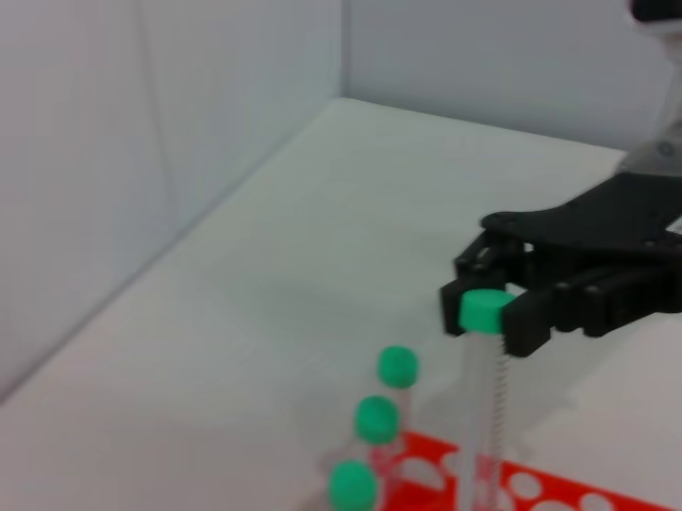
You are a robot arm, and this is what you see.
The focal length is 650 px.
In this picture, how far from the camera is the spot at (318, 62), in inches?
29.9 in
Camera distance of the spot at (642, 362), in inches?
19.5 in
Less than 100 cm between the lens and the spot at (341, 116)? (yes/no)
Yes
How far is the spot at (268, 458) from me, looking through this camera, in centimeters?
41.7 cm
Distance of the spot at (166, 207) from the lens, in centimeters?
56.0 cm
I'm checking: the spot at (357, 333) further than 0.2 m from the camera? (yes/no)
Yes
